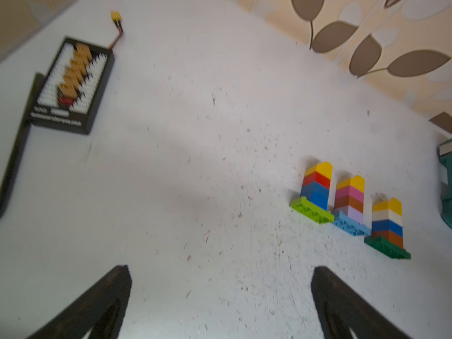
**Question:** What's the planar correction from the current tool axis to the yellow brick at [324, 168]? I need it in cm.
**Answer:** Shift 18 cm to the right and 6 cm down.

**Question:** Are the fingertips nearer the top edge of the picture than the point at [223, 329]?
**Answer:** Yes.

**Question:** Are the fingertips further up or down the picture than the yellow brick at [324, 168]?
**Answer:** In the picture, the fingertips appear further down.

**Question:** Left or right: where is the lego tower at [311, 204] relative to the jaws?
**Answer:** From what I can see, right.

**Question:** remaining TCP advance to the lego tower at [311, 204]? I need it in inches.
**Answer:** Roughly 7 in.

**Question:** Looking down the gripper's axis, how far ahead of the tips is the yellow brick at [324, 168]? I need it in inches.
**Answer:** Approximately 9 in.

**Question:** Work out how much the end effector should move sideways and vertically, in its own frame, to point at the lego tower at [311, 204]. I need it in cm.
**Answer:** To line the gripper up with the lego tower at [311, 204] in its own frame, it should move 14 cm to the right and 9 cm down.

